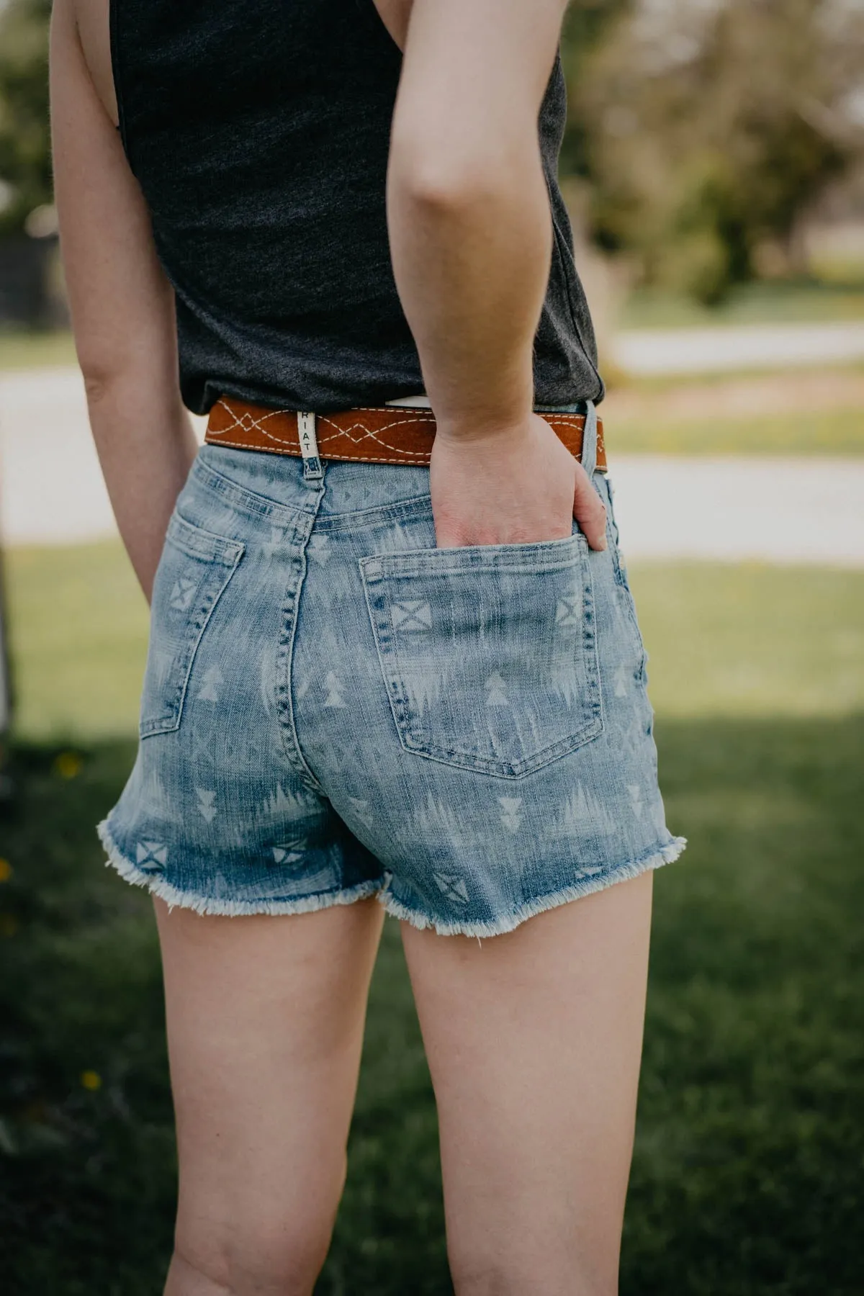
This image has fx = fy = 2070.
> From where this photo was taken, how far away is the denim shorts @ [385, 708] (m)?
about 1.382 meters
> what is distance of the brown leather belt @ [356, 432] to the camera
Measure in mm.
about 1410 millimeters
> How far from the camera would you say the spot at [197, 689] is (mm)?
about 1453 millimeters
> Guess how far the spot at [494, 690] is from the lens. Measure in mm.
about 1381 millimeters
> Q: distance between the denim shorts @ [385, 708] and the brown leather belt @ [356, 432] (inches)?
about 7.5 inches
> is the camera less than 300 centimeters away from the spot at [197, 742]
yes
